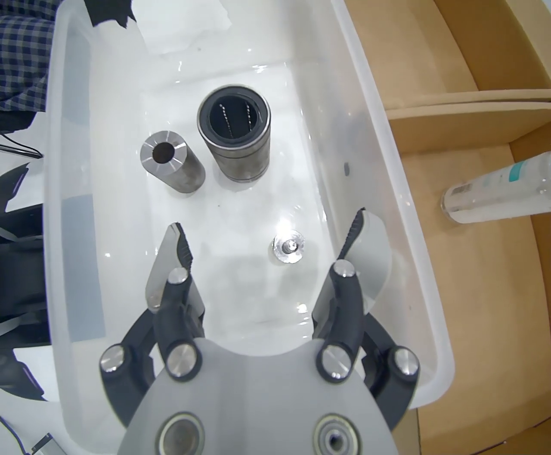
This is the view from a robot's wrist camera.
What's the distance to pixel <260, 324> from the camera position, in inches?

7.5 in

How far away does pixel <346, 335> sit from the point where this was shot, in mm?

65 mm

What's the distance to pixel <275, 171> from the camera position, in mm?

207 mm

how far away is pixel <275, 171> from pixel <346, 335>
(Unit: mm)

167 mm

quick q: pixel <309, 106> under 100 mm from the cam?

Nope

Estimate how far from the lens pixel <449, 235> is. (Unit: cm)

19.8 cm

